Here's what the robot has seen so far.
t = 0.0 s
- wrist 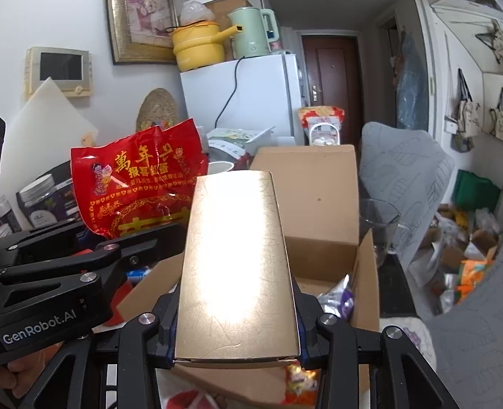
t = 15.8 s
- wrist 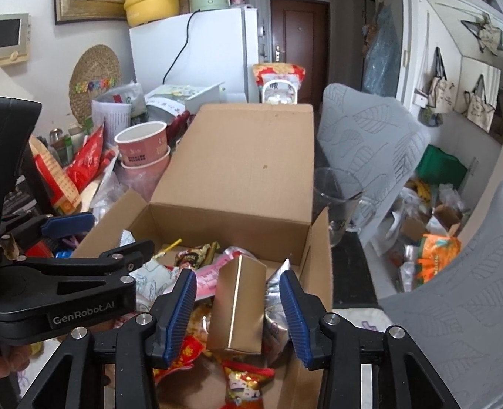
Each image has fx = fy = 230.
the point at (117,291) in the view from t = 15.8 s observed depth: 8.8 centimetres
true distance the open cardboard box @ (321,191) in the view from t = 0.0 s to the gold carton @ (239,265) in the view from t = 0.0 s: 33.1 centimetres
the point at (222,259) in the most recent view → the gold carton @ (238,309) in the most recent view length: 11.0 centimetres
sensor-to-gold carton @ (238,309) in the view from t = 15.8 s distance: 19.3 centimetres
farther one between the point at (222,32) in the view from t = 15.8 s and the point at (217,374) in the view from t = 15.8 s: The point at (222,32) in the view from t = 15.8 s
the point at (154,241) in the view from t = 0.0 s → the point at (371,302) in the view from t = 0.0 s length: 20.3 centimetres
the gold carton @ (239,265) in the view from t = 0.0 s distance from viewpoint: 8.7 centimetres
